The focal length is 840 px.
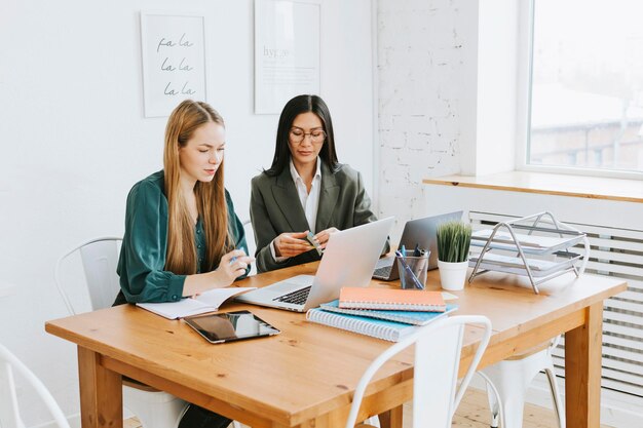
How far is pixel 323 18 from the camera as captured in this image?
391cm

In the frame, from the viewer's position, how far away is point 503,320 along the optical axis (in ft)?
6.78

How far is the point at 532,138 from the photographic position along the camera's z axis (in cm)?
396

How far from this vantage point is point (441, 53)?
385 centimetres

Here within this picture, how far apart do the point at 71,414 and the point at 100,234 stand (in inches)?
27.1

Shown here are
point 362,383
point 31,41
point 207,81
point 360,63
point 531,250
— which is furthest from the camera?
point 360,63

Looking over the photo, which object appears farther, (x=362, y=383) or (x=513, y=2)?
(x=513, y=2)

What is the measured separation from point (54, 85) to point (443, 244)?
5.00ft

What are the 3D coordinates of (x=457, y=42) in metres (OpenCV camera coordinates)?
(0.62, -0.78, 3.78)

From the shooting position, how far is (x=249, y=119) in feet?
12.0

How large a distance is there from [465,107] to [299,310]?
1925 millimetres

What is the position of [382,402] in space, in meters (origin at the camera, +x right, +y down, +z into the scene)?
(0.13, 0.39, 1.74)

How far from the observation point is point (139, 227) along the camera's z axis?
229cm

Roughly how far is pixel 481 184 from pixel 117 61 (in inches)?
61.7

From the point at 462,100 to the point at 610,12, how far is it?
0.72 metres

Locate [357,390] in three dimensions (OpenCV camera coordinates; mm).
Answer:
(69, 333, 1574)

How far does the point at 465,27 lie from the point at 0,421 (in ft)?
8.86

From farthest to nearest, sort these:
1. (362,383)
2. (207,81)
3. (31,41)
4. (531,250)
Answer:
(207,81) > (31,41) > (531,250) > (362,383)

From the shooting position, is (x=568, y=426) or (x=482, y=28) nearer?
(x=568, y=426)

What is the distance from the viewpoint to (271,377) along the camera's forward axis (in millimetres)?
1668

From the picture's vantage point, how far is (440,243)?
2.38 metres

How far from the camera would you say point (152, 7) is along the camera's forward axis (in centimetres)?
321

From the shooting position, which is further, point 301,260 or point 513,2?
point 513,2
